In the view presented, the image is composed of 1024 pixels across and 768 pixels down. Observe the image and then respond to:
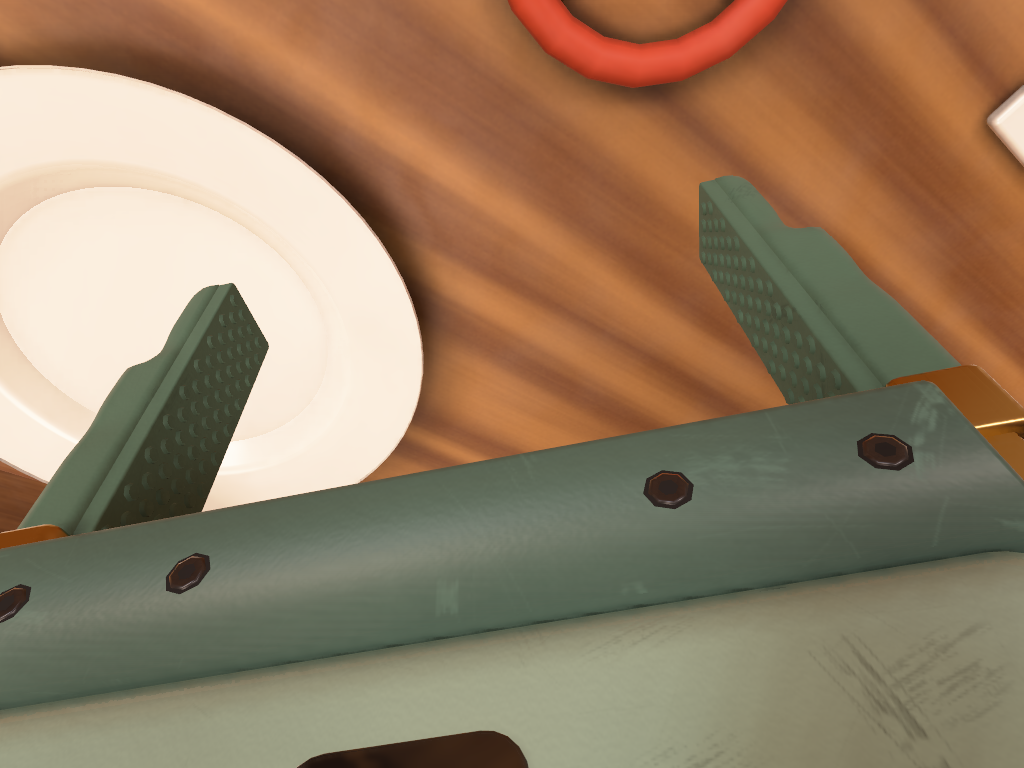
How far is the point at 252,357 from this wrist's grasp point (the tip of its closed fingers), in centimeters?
5.7

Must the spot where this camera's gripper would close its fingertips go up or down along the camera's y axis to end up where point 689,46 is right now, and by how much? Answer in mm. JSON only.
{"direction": "up", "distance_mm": 103}

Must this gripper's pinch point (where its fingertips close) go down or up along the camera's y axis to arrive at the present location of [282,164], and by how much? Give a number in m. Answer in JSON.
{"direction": "up", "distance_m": 0.062}

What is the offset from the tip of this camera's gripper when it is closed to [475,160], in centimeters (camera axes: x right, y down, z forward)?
(-0.6, -7.2, 12.6)

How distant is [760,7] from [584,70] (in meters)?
0.07

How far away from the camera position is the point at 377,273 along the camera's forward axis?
0.937 feet

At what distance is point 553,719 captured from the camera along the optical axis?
46 millimetres

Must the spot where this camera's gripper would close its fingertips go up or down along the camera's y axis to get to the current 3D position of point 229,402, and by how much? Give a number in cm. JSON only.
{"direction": "down", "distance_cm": 3.2}

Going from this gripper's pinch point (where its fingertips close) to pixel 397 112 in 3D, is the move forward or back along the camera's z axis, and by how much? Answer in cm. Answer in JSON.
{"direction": "forward", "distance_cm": 11.1}

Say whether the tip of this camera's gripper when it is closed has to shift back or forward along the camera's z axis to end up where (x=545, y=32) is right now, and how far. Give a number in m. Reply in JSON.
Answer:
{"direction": "forward", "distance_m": 0.082}

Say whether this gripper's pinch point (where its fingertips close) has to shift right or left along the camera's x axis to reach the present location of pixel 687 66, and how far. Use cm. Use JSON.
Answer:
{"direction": "right", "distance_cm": 8.0}

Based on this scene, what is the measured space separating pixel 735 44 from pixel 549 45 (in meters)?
0.07

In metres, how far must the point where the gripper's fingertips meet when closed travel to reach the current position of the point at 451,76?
0.14

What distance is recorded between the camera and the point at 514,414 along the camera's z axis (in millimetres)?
375

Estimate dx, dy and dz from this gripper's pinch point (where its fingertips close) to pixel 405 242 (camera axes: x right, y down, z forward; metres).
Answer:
(-0.041, -0.041, 0.149)

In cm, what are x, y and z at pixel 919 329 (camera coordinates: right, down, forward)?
(5.9, -0.8, 8.9)

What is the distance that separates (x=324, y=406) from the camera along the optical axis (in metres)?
0.35

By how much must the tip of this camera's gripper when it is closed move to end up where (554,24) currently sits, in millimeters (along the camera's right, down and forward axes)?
(26, -107, 80)

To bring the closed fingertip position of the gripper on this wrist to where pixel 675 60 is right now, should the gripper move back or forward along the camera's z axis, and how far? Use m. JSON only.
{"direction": "forward", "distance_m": 0.091}
